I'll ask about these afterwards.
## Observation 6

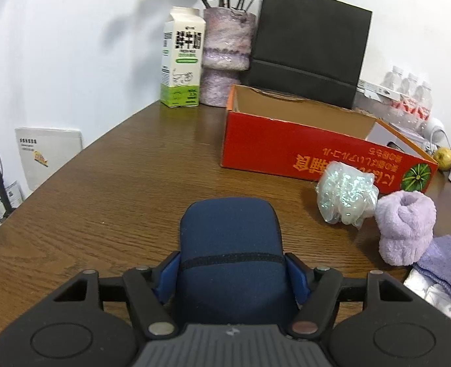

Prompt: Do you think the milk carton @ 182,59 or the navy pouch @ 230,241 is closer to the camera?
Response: the navy pouch

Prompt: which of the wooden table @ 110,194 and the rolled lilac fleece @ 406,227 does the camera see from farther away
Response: the wooden table

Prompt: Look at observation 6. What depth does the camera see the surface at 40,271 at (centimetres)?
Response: 13.4 cm

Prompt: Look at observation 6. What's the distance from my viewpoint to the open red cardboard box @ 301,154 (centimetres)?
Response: 27.8 cm

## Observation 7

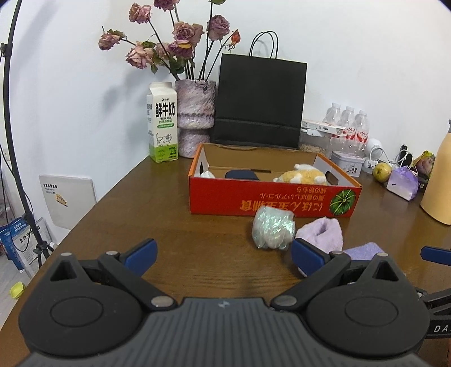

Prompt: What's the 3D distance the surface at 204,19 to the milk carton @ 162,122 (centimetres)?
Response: 39.8 cm

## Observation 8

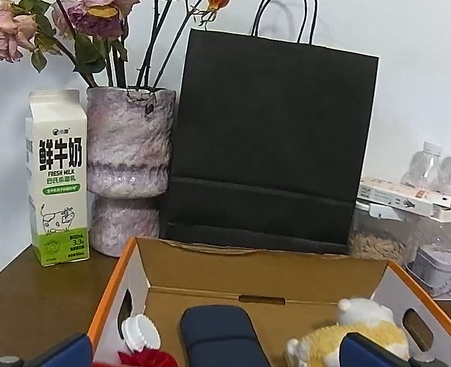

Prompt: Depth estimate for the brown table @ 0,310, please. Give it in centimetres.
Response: 36.4 cm

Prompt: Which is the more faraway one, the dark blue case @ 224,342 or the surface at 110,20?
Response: the surface at 110,20

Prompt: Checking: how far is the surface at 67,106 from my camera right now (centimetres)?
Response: 47.3 cm

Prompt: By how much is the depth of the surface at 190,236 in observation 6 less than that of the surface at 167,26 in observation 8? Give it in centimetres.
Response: 42.0 cm

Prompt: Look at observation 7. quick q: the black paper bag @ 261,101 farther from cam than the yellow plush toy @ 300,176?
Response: yes

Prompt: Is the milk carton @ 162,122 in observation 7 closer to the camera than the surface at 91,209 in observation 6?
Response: no

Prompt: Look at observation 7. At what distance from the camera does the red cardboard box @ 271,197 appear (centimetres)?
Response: 34.7 cm

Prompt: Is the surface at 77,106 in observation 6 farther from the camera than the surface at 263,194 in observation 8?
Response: yes

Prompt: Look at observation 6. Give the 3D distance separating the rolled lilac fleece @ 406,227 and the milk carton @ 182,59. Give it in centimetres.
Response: 49.4 cm

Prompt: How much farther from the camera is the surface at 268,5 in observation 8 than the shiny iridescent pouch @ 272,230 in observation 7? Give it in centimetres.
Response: 30.0 cm

